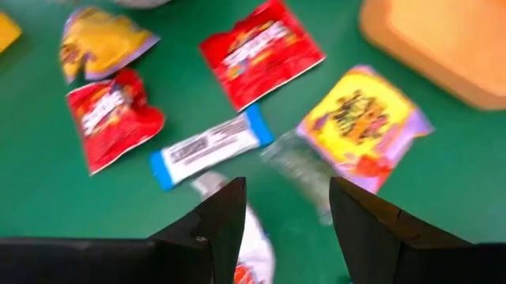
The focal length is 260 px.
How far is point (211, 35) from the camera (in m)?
0.22
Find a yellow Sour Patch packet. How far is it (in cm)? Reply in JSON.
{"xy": [104, 40], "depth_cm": 19.3}
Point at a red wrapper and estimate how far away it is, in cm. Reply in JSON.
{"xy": [261, 54], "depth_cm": 20.9}
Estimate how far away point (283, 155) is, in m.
0.20
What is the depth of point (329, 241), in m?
0.19
